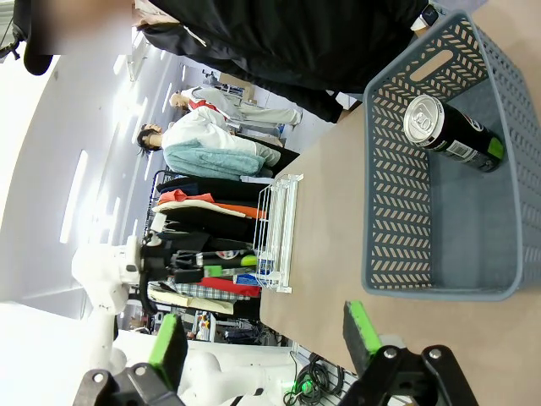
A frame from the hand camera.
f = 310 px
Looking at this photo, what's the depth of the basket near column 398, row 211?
I'd say 0.416 m.
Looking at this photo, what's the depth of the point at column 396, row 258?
I'd say 0.407 m.
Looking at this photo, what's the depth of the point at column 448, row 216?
I'd say 0.428 m.
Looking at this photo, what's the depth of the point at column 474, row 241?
I'd say 0.369 m.
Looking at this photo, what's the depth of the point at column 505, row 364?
I'd say 0.269 m.
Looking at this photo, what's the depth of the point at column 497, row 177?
I'd say 0.339 m.
